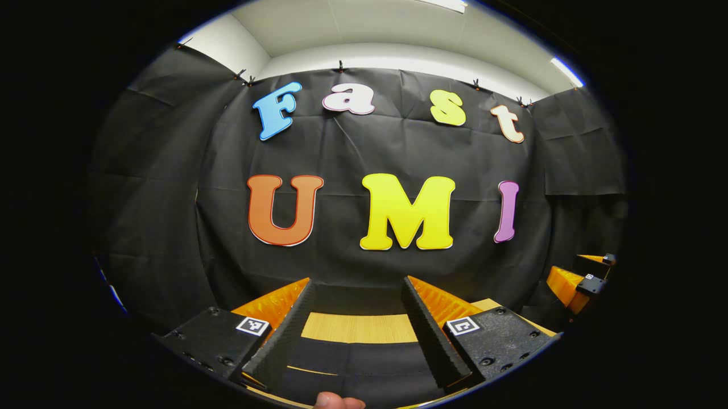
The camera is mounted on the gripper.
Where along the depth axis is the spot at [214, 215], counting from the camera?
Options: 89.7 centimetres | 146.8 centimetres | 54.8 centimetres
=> 54.8 centimetres
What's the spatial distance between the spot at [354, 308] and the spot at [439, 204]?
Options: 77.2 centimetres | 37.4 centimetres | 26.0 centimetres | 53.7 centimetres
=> 53.7 centimetres
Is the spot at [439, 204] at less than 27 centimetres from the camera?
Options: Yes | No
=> No
